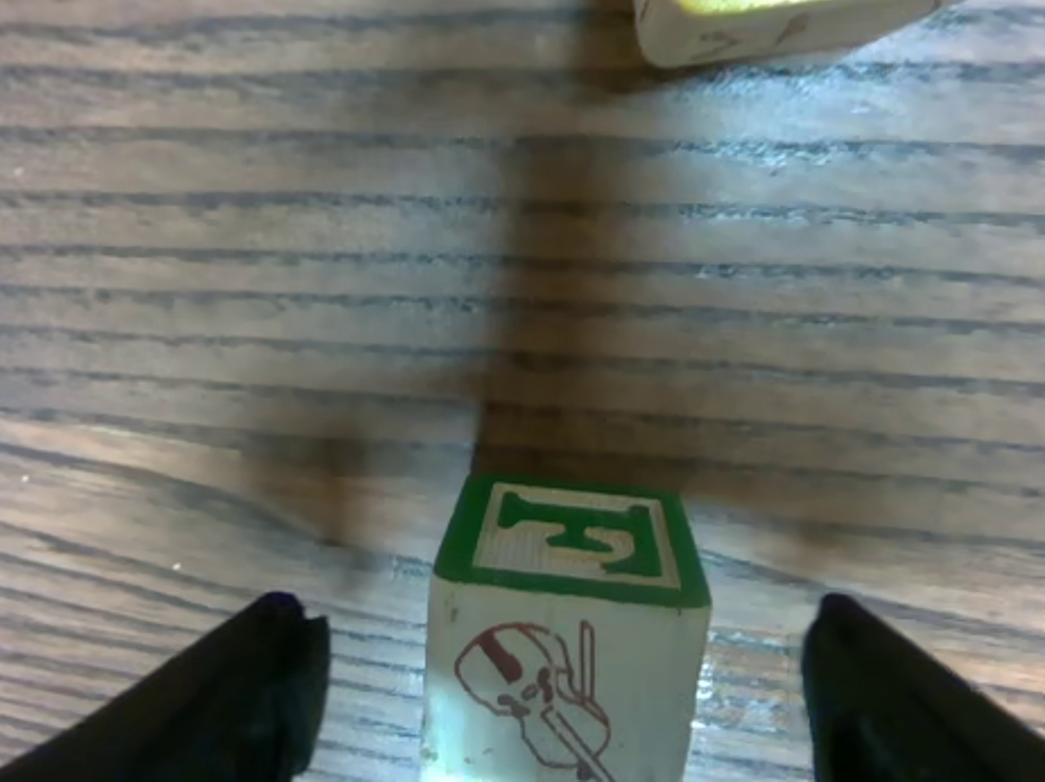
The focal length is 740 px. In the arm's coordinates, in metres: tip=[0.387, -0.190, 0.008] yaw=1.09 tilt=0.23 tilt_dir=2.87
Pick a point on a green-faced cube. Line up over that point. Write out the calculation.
Green-faced cube: pixel (568, 586)
Spot straight below the gripper: (531, 635)
Error right in the picture ≈ 0.005 m
Error up in the picture ≈ 0.015 m
Picture right, in the arm's axes = (cos(yaw), sin(yaw)) = (cos(1.09), sin(1.09)) = (0.462, 0.887)
Picture up, in the arm's axes = (-sin(yaw), cos(yaw)) = (-0.887, 0.462)
Move = error right * picture right + error up * picture up = 0.005 * (0.462, 0.887) + 0.015 * (-0.887, 0.462) = (-0.011, 0.011) m
Goal = tip + move = (0.387, -0.190) + (-0.011, 0.011) = (0.376, -0.179) m
Distance to move = sqrt((-0.011)^2 + 0.011^2) = 0.016 m
Lined up before moving (within 0.02 m)? 0.016 < 0.02, so yes
